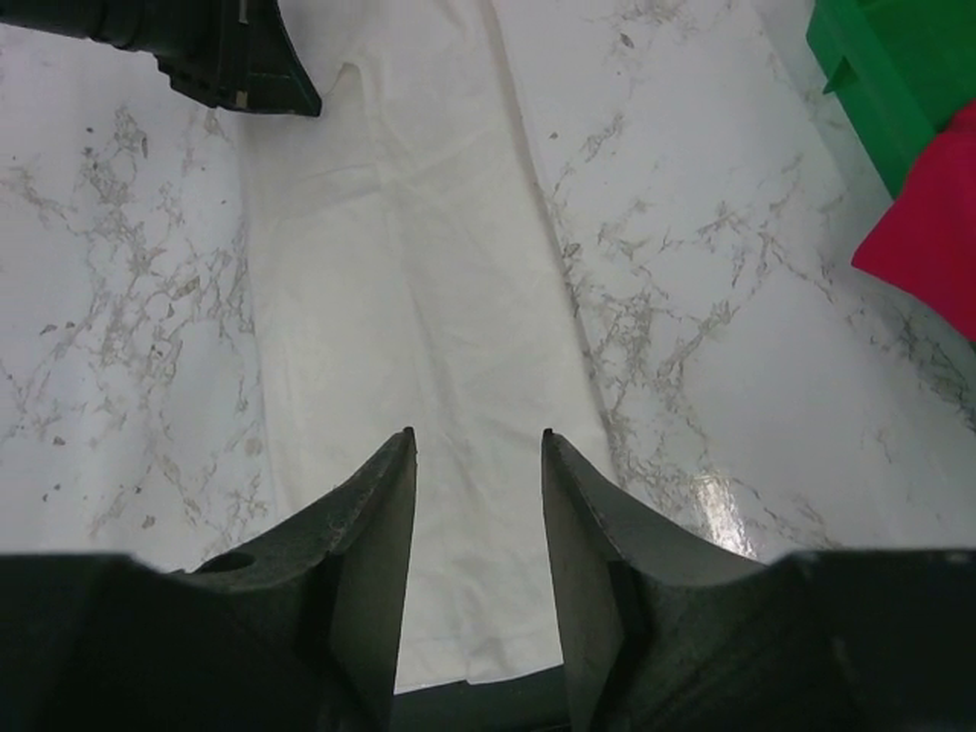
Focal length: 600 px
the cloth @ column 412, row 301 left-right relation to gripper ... left
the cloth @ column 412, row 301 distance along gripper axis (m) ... 0.204
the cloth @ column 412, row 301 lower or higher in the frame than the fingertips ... higher
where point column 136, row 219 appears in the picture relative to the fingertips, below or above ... above
